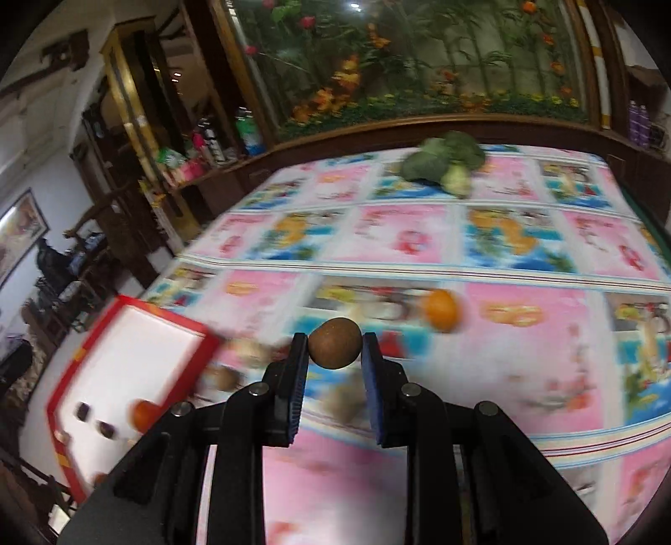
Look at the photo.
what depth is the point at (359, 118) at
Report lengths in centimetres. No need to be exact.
109 cm
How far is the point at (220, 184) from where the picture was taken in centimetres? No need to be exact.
143 cm
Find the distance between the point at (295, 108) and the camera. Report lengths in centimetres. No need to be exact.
119 cm
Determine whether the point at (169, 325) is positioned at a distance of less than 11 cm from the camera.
nope
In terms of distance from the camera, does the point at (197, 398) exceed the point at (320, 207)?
nope
